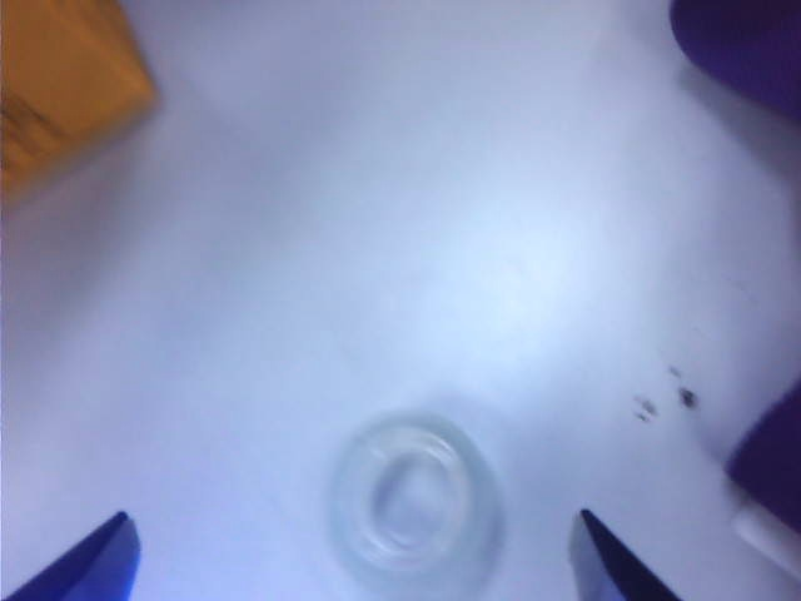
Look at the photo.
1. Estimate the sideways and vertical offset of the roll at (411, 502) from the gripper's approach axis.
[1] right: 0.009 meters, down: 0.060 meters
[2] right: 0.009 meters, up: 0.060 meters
1
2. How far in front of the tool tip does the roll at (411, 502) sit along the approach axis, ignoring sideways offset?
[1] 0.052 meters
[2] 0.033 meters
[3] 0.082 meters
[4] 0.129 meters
1
